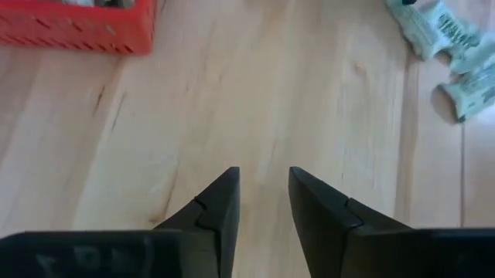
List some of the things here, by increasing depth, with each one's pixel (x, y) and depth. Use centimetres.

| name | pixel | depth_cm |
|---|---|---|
| red plastic basket | [55, 25] | 12.1 |
| pale green plastic packet | [474, 93] | 16.4 |
| pale green plastic packet | [434, 29] | 16.7 |

